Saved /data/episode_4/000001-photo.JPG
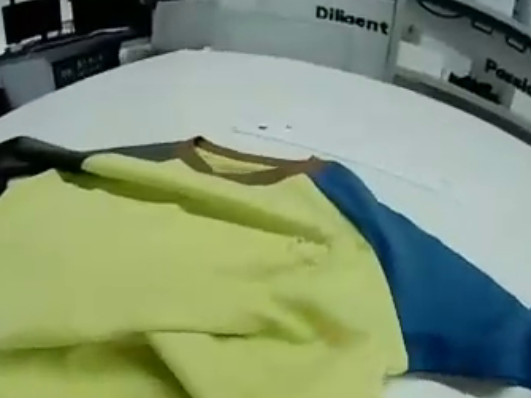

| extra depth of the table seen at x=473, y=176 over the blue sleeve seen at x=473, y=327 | 225 mm. |
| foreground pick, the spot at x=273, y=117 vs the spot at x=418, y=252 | The spot at x=418, y=252. |
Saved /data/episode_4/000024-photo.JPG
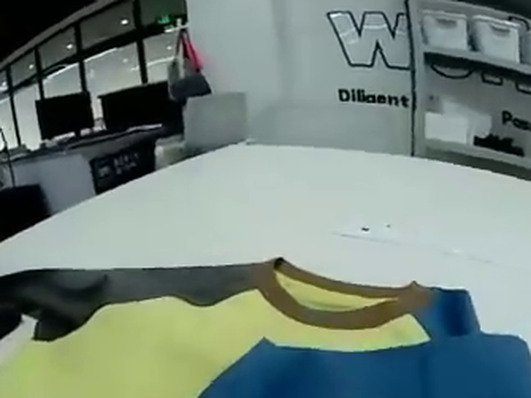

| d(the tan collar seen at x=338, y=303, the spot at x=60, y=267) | 285 mm. |
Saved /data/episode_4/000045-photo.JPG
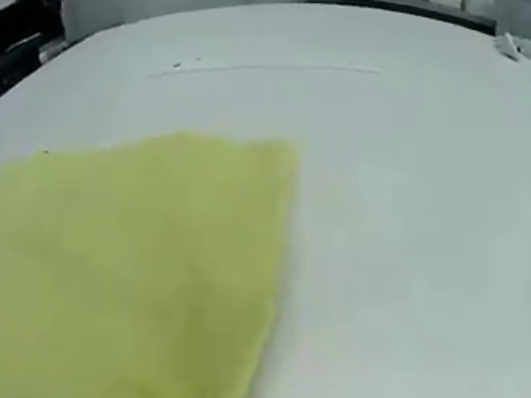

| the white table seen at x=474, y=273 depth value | 155 mm. |
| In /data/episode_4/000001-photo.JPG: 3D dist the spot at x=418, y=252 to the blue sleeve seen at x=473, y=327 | 72 mm. |
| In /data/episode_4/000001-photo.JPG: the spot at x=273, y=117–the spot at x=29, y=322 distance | 380 mm. |
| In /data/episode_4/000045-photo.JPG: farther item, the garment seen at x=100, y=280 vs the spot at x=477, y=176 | The spot at x=477, y=176. |
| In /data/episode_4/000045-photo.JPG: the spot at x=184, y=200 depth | 191 mm. |
